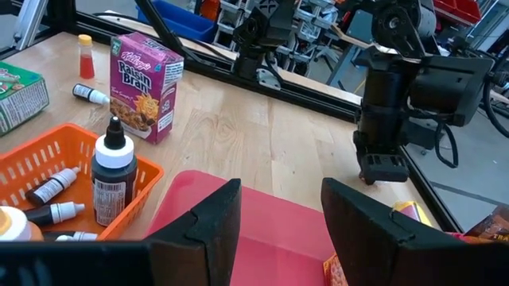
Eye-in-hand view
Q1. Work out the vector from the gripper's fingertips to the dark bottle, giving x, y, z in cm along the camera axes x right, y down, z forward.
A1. [-12.6, 1.0, 9.5]

